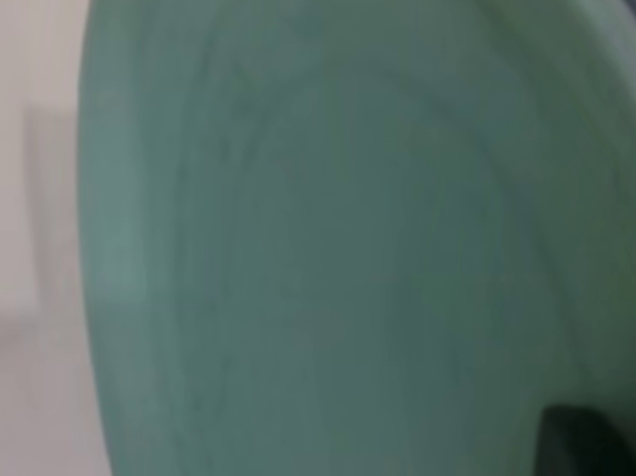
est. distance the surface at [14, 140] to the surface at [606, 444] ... 288 mm
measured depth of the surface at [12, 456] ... 332 mm
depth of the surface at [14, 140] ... 343 mm
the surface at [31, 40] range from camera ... 351 mm
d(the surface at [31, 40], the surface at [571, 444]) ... 301 mm
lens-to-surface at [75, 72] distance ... 358 mm
